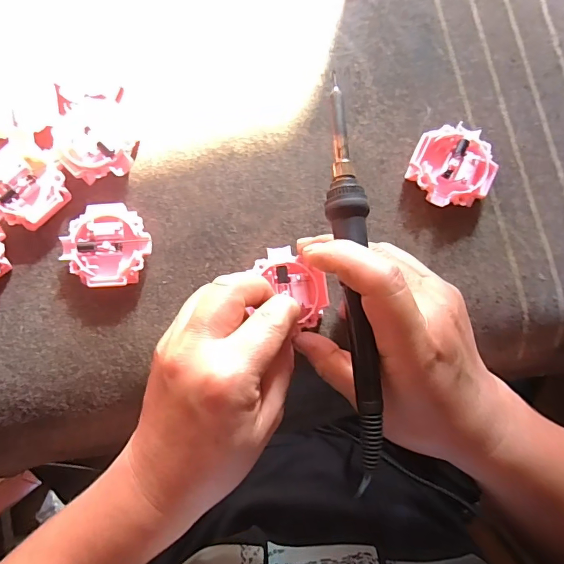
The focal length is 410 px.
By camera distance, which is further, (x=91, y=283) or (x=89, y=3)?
(x=89, y=3)

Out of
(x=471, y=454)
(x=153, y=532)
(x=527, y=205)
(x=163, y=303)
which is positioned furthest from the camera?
(x=527, y=205)

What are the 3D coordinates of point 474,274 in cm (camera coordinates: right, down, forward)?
(12.4, -0.5, 28.7)

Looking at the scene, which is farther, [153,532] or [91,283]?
[91,283]

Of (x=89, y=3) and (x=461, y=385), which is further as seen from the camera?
(x=89, y=3)

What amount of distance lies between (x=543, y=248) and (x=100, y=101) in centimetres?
31.3

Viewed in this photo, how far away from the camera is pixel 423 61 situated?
11.96 inches

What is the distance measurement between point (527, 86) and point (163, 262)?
0.928ft

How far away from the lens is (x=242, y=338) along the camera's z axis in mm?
207

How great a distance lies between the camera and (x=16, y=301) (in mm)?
254

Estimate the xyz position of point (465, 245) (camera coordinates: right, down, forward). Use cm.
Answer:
(11.9, -2.5, 28.9)

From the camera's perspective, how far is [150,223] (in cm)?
26.8

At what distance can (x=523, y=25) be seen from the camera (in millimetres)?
316

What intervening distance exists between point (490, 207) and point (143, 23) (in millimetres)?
274

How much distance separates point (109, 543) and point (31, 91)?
289 mm

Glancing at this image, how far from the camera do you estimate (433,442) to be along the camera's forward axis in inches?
9.09

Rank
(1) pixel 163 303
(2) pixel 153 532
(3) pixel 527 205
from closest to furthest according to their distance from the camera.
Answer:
(2) pixel 153 532, (1) pixel 163 303, (3) pixel 527 205

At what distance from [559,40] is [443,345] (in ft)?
0.847

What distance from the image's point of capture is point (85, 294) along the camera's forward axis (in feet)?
0.846

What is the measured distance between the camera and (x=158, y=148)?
27.6 centimetres

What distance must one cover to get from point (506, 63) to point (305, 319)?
23.5 cm

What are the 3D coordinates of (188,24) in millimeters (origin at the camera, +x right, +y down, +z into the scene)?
(-69, -186, 291)

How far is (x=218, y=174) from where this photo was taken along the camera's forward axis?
27.8 cm
